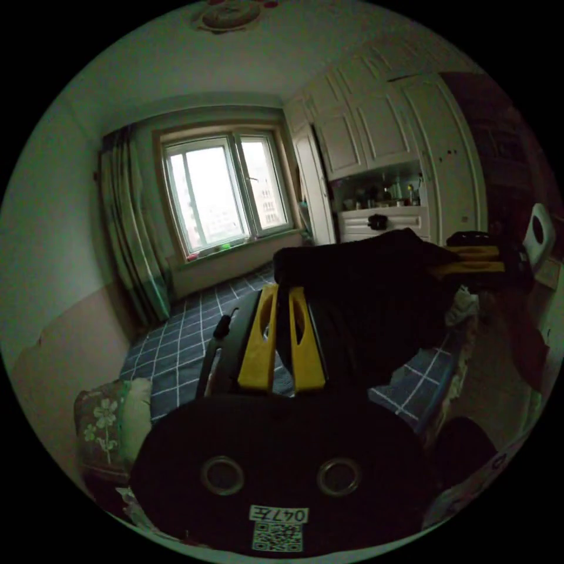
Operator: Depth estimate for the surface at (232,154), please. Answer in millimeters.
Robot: 1753 millimeters
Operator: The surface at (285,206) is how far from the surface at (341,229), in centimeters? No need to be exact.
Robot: 98 centimeters
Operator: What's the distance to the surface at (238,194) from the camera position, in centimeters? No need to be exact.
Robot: 206 centimeters
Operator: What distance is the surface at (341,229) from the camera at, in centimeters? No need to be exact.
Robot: 176 centimeters
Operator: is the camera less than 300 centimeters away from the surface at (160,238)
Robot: yes
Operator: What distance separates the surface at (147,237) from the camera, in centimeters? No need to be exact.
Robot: 126 centimeters
